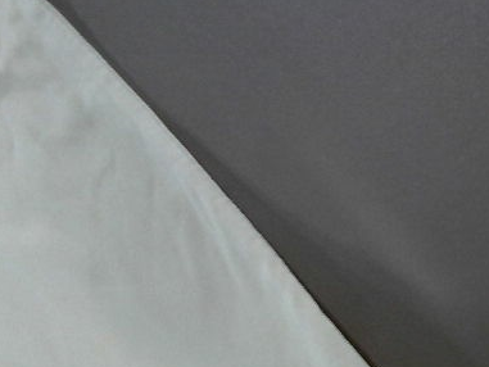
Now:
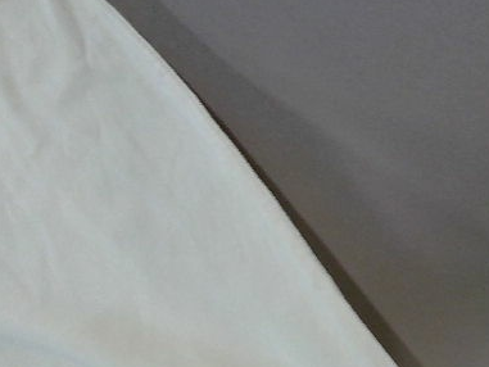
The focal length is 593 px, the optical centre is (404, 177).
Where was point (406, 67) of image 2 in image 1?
[369, 72]
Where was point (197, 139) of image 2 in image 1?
[134, 151]
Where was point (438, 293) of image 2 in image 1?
[402, 332]
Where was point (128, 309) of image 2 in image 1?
[53, 344]
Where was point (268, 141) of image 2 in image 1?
[214, 155]
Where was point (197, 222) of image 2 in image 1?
[132, 246]
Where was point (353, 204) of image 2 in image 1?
[308, 228]
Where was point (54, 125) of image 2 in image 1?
out of view
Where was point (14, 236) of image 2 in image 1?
out of view
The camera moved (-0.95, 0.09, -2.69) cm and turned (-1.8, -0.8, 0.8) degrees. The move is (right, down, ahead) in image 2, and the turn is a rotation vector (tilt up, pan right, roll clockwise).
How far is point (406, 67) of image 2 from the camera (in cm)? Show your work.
In image 1: (369, 72)
Lens distortion: small
With the camera's turn undone = (369, 72) rotated by (1.8, 0.8, -0.8) degrees = (376, 53)
Shift in x = 376 − 406 = -30 px
Pixels from centre = 376 − 404 = -28 px
Depth = (focal length × move right − pixels from centre × move ahead) / shift = (593 × (-0.95) − (-28) × (-2.69)) / (-30) = (-563.35 − 75.32) / (-30) = -638.67 / (-30) = 21.3 cm
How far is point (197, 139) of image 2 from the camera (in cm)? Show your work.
In image 1: (134, 151)
Lens distortion: small
With the camera's turn undone = (134, 151) rotated by (1.8, 0.8, -0.8) degrees = (143, 136)
Shift in x = 143 − 197 = -54 px
Pixels from centre = 143 − 404 = -261 px
Depth = (focal length × move right − pixels from centre × move ahead) / shift = (593 × (-0.95) − (-261) × (-2.69)) / (-54) = (-563.35 − 702.09) / (-54) = -1265.44 / (-54) = 23.4 cm
